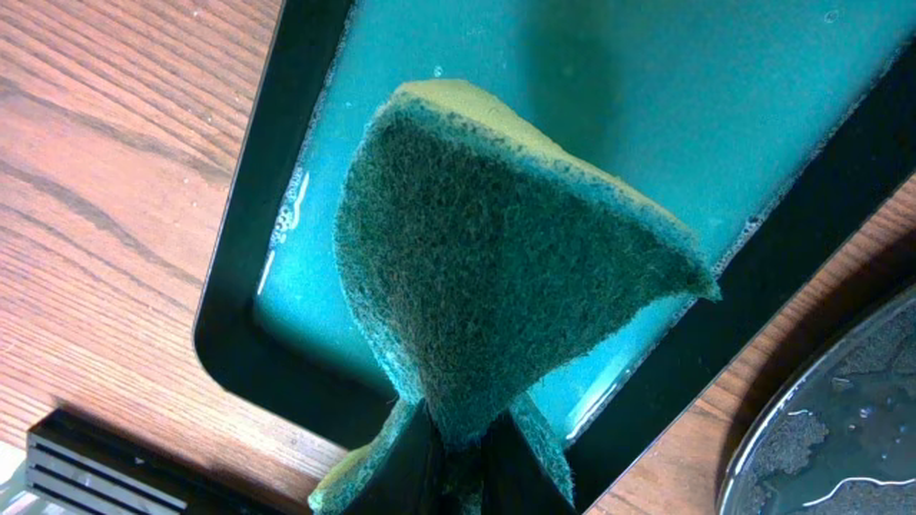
* **the sponge seen at (507, 252) depth estimate:** 74 mm
* **required jaw opening for the sponge seen at (507, 252):** 51 mm
